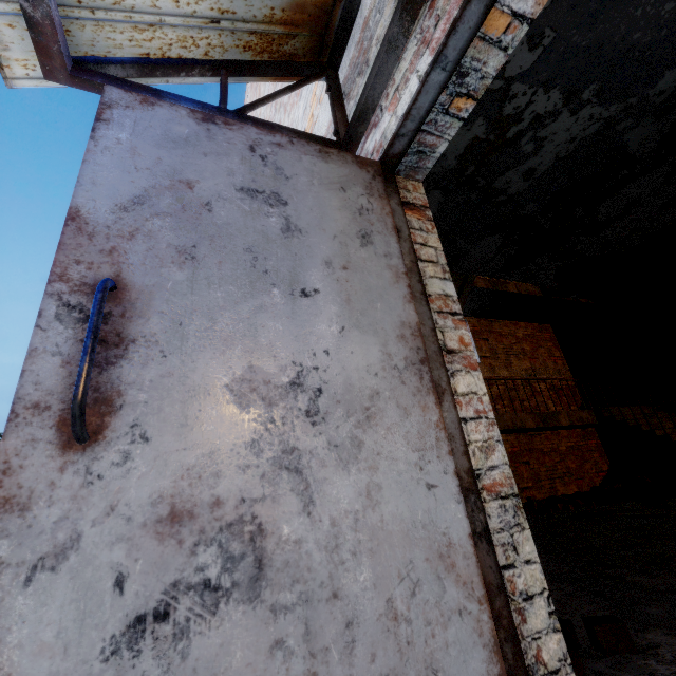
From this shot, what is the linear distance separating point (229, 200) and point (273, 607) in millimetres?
1240

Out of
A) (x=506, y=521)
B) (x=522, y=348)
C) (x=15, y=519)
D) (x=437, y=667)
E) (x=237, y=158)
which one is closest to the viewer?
(x=15, y=519)

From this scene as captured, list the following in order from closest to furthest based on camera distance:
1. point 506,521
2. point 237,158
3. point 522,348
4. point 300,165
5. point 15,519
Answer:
point 15,519, point 506,521, point 237,158, point 300,165, point 522,348

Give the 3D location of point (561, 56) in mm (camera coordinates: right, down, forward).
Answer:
(1527, -1924, 2311)

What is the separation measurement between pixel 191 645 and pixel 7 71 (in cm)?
225

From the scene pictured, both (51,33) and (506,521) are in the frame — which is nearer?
(506,521)

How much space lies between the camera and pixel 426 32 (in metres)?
1.40

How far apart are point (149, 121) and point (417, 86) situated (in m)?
1.09

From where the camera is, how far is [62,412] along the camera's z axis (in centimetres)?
78

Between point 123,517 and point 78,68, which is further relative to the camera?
point 78,68

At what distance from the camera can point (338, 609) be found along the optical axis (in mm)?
812

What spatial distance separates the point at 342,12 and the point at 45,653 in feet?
10.1

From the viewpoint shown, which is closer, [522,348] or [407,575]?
[407,575]

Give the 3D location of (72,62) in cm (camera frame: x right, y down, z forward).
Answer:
(-120, -124, 153)

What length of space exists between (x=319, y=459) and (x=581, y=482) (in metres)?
11.0

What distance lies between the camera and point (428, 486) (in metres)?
1.03

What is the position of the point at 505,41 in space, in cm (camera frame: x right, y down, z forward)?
(65, -116, 132)

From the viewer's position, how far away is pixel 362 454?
1.00 m

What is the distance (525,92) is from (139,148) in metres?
2.72

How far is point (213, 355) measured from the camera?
97cm

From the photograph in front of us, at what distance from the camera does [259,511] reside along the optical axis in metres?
0.84

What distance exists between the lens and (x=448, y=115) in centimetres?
156

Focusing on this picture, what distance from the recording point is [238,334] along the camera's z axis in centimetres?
102
